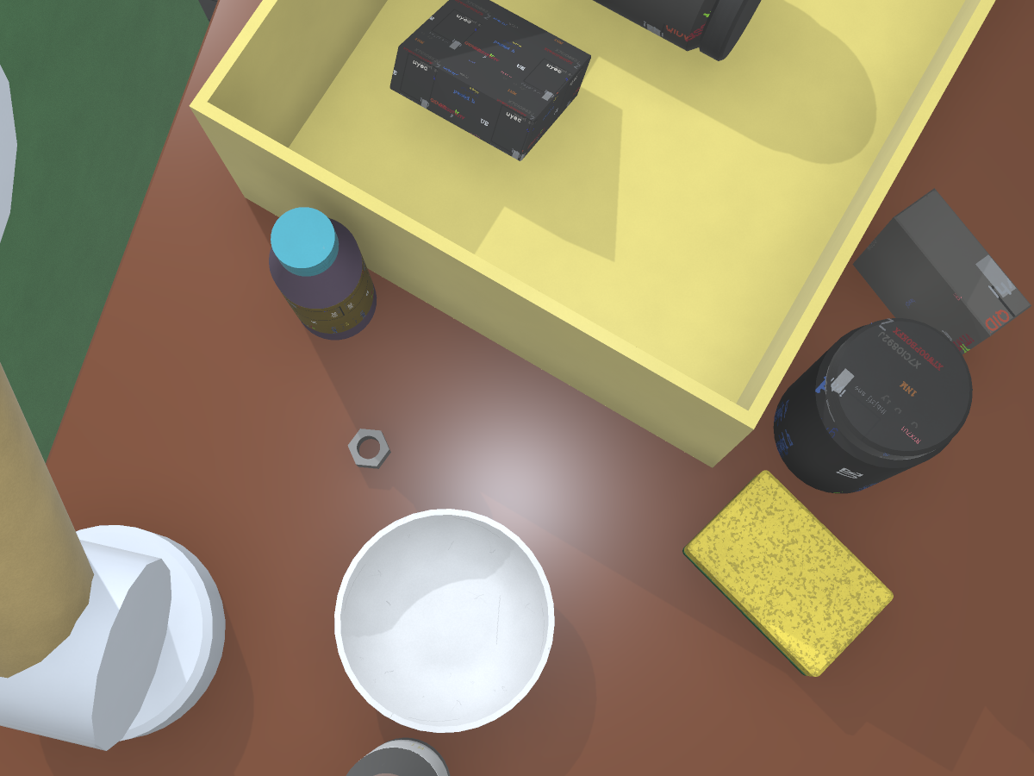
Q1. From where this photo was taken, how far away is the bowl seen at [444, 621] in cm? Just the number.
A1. 64.4

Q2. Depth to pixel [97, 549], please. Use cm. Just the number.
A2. 52.3

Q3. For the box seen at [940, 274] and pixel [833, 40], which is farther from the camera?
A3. pixel [833, 40]

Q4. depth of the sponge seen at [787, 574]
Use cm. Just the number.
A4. 62.8

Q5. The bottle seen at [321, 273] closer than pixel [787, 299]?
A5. Yep

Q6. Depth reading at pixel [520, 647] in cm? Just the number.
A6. 63.3

